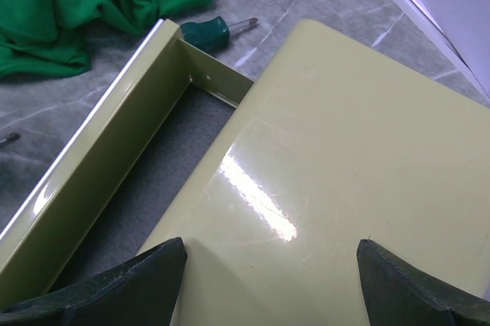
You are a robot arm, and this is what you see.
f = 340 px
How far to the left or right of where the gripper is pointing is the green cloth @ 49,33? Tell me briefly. Probably 21.0 cm left.
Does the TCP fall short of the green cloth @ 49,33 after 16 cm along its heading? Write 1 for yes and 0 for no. 1
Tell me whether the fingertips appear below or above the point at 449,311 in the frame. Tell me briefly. In the frame, the fingertips are above the point at 449,311.
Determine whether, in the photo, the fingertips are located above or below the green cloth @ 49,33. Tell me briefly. The fingertips appear below the green cloth @ 49,33 in the photo.
